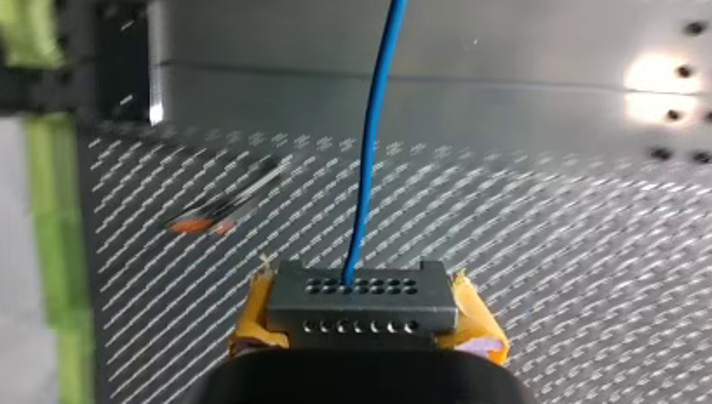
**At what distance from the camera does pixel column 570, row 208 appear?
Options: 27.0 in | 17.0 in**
17.0 in

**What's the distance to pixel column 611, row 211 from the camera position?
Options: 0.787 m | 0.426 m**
0.426 m

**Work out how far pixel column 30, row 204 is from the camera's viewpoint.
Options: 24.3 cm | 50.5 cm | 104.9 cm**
50.5 cm

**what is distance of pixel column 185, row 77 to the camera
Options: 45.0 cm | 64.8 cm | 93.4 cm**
45.0 cm

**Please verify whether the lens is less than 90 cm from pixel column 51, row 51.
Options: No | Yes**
Yes

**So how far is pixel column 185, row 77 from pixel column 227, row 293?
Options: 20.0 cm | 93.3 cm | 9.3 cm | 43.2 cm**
20.0 cm

